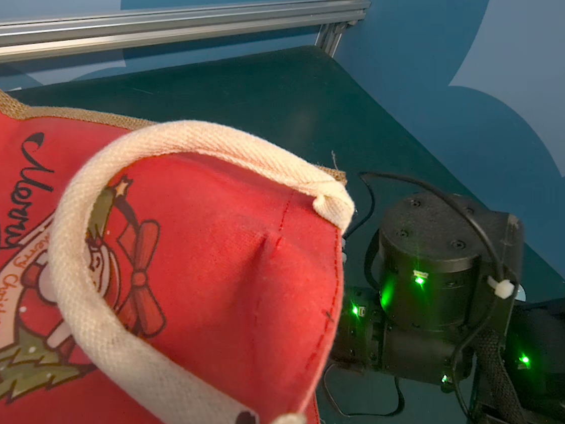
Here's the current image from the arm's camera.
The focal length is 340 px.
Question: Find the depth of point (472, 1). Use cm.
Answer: 52.2 cm.

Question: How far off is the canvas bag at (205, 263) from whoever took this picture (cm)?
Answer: 15.4 cm.

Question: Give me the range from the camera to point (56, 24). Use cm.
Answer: 39.3 cm.

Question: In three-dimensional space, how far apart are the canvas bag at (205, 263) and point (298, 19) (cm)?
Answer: 55.3 cm.

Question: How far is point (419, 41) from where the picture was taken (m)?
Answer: 0.600 m.

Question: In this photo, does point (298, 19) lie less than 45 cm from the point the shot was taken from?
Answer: No.

